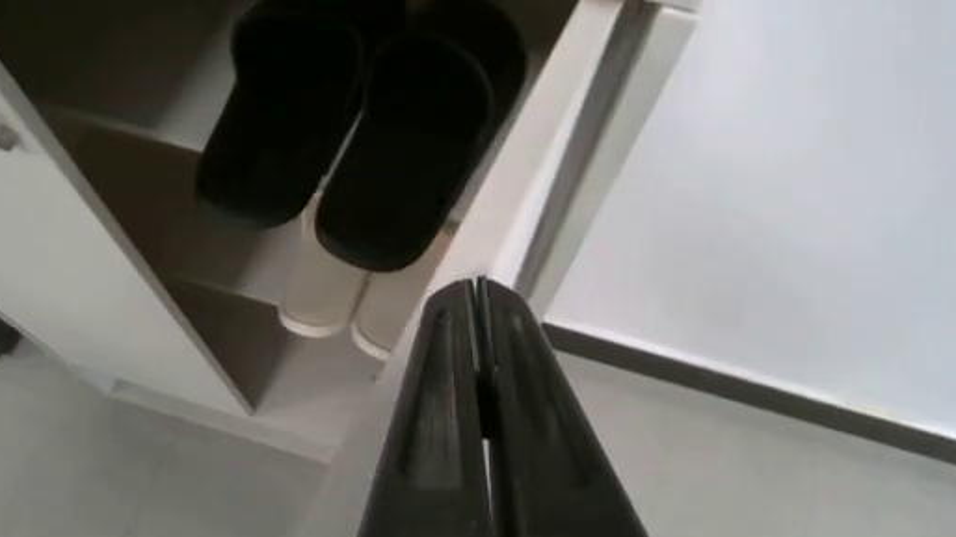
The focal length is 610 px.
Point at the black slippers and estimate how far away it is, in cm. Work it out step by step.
Location: (417, 140)
Edge pixels: (237, 67), (482, 155)
Size in pixels = √((482 - 237)² + (155 - 67)²) = 260 px
Real size ≈ 18.8 cm
Depth = focal length × real size / size in pixels = 610 × 18.8 / 260 = 44.1 cm
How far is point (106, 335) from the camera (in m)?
0.667
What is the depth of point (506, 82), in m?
0.433
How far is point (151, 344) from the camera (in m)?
0.647
